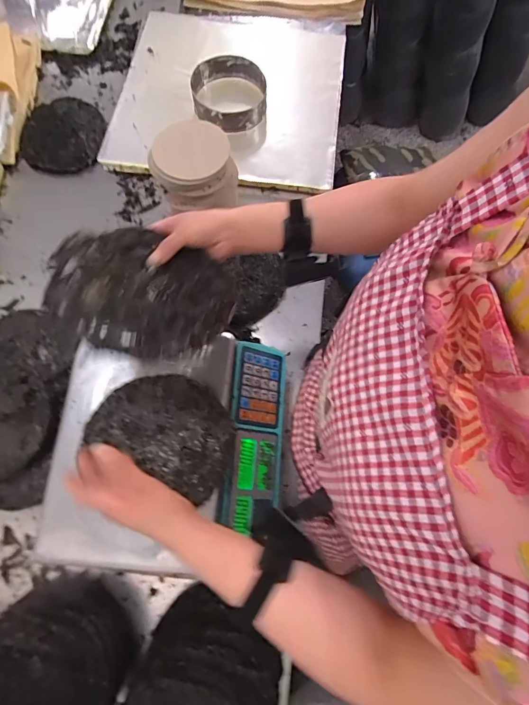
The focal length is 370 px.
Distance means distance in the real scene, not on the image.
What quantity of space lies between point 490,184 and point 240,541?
35.3cm

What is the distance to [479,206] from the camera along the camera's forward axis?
0.231 meters

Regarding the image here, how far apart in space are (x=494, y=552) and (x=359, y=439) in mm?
98

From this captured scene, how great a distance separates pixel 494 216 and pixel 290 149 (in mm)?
743

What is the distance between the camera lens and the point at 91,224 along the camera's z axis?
2.734 ft

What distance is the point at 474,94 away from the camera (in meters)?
1.415

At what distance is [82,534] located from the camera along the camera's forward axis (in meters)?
0.488

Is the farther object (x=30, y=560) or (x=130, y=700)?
(x=30, y=560)

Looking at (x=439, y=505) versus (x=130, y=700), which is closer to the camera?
(x=439, y=505)

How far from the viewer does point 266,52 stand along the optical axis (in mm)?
914

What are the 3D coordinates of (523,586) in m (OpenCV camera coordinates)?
(0.118, 0.107, 0.171)

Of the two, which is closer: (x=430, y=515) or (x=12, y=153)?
(x=430, y=515)

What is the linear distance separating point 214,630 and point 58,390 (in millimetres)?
474

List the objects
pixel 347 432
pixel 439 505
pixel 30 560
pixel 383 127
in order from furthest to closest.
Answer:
pixel 383 127, pixel 30 560, pixel 347 432, pixel 439 505

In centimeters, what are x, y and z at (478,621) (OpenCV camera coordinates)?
(10.2, 12.9, 17.9)

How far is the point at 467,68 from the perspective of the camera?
4.268 feet

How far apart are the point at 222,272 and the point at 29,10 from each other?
1.165m

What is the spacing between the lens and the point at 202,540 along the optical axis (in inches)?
13.66

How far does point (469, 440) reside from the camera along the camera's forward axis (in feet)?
0.662

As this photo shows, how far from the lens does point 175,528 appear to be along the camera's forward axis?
0.349m

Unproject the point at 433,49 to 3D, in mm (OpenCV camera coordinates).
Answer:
(585, -1051, 1296)

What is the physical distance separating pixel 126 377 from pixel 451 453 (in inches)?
17.47

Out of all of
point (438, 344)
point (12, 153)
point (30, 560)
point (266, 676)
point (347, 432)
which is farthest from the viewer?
point (12, 153)
